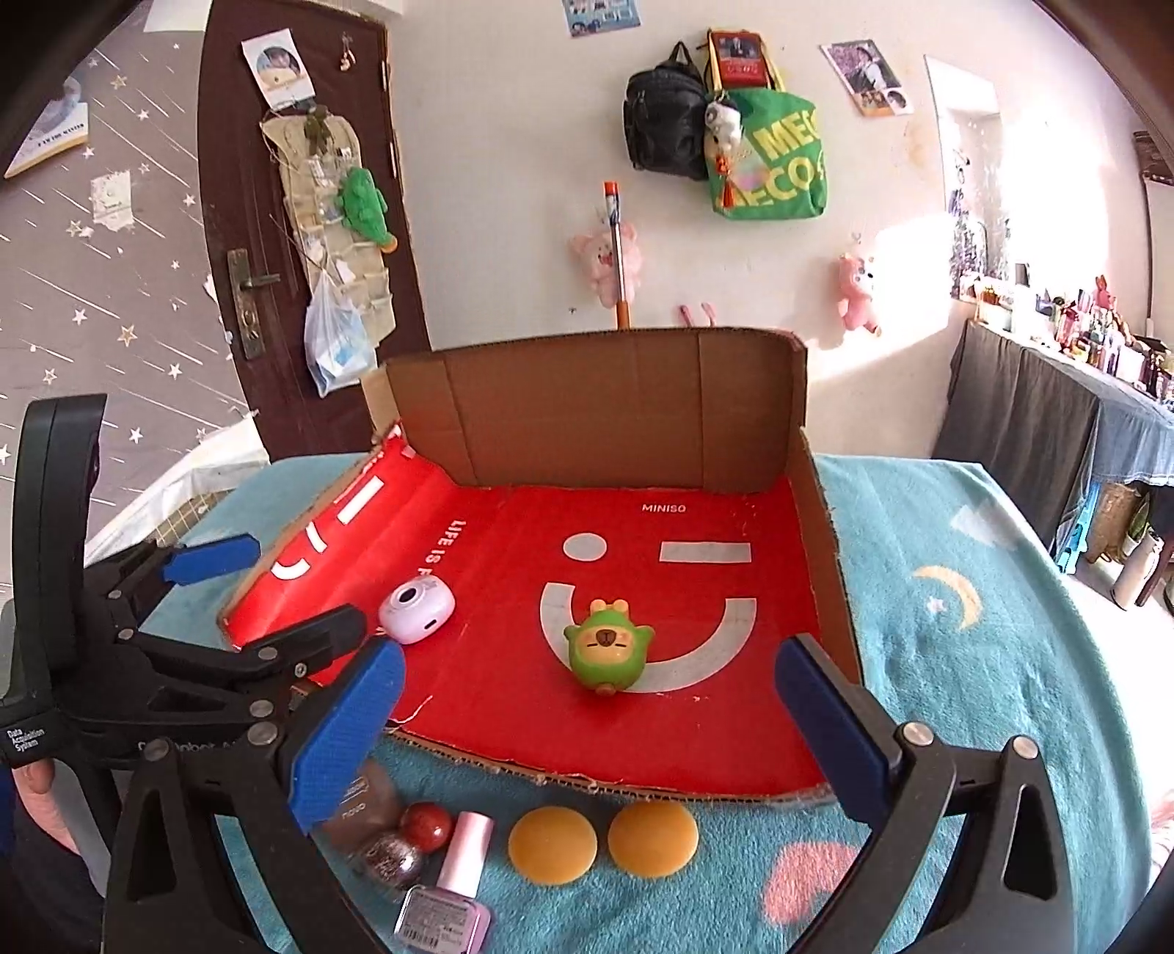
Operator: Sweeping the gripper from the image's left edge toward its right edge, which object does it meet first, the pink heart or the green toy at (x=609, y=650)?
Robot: the green toy
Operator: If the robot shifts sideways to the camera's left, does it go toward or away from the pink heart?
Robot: away from
